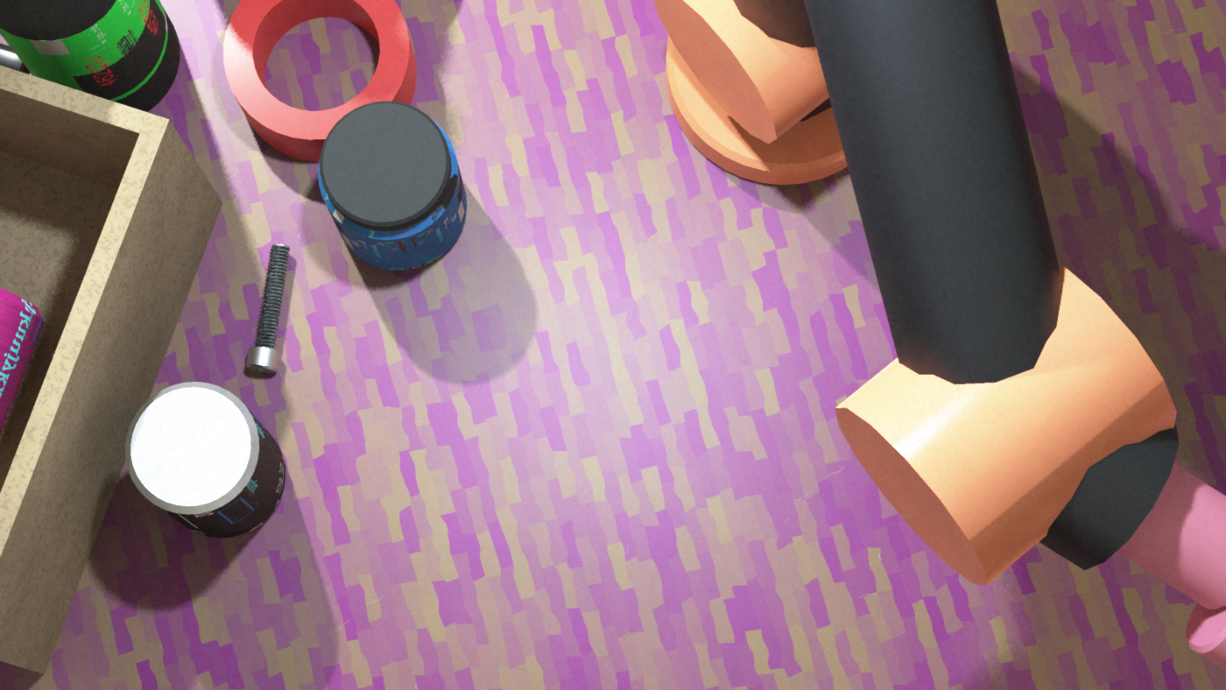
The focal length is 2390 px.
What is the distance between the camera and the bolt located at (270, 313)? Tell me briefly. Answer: The camera is 1.43 meters from the bolt located at (270, 313).
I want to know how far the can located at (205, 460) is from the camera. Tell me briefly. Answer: 1.31 meters from the camera.
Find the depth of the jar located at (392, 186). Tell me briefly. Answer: Close to 1.35 meters.
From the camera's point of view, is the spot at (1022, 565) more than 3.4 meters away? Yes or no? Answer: No.
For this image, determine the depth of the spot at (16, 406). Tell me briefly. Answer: Estimated at 1.43 meters.
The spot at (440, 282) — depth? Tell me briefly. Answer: 1.44 meters or so.
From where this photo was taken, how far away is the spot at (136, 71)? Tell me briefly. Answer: That's 1.41 meters.
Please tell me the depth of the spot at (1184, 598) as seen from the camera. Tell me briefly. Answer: Roughly 1.40 meters from the viewpoint.
